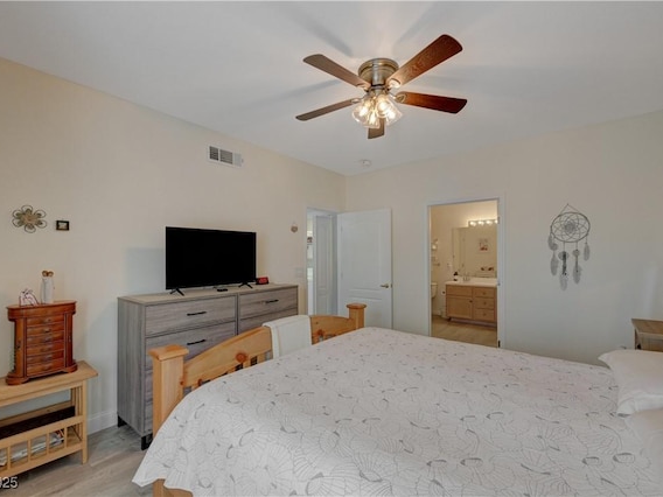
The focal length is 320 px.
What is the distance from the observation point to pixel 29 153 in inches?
84.9

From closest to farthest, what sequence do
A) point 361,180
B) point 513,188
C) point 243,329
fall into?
point 243,329, point 513,188, point 361,180

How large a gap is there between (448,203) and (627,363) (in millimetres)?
2939

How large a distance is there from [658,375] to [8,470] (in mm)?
3217

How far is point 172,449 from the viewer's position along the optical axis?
1284mm

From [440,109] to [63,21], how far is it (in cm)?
219

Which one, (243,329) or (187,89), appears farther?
(243,329)

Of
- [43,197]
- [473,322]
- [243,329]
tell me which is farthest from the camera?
[473,322]

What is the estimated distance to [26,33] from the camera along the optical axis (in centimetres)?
181

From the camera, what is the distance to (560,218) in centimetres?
335

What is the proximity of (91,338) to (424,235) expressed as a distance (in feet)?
12.1

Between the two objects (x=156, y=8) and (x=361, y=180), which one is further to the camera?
(x=361, y=180)

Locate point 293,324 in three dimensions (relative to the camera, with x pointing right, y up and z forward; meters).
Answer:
(-0.25, -0.51, 2.12)

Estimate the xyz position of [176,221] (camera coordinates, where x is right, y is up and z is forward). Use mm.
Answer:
(-1444, 256, 2949)

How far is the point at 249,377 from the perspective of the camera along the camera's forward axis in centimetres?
154

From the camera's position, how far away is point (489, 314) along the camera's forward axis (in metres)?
5.92

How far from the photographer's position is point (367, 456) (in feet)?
3.11

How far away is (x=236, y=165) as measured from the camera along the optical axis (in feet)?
11.4

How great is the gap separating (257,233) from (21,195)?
2.02 meters

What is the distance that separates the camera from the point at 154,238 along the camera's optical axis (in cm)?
280

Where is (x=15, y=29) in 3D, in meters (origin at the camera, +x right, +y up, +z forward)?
(-1.79, 1.24, 1.78)

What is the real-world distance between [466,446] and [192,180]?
9.88 feet

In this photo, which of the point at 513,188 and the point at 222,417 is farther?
the point at 513,188
